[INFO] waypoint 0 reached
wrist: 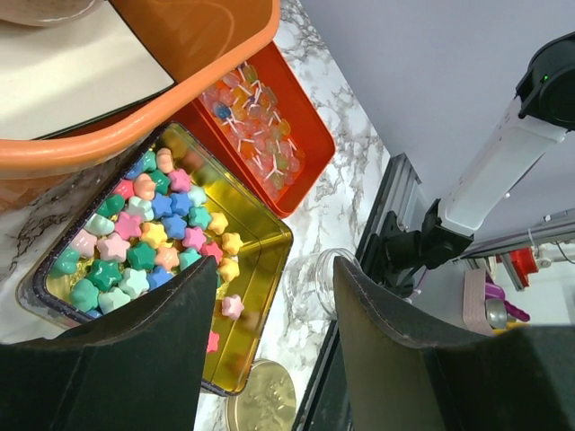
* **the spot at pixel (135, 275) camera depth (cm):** 27.1
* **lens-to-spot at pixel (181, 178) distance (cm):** 32.8
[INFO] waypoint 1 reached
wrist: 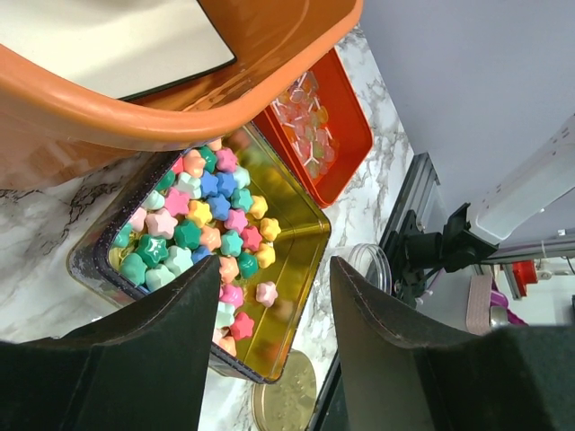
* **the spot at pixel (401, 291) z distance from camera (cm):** 59.5
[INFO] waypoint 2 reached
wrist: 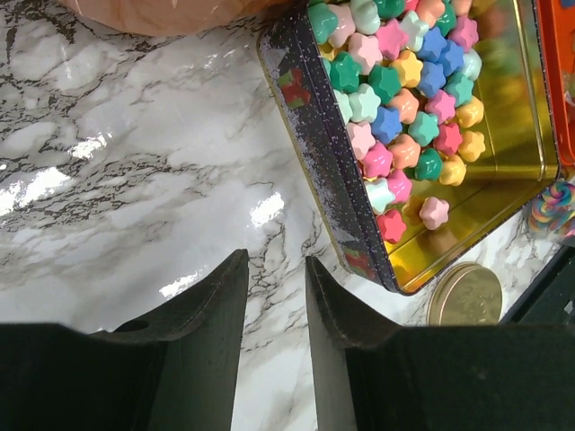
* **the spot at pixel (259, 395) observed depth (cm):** 23.1
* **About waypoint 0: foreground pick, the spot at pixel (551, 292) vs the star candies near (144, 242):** star candies near (144, 242)
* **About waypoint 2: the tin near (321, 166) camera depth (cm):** 20.4
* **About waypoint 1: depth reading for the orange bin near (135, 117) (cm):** 9.0
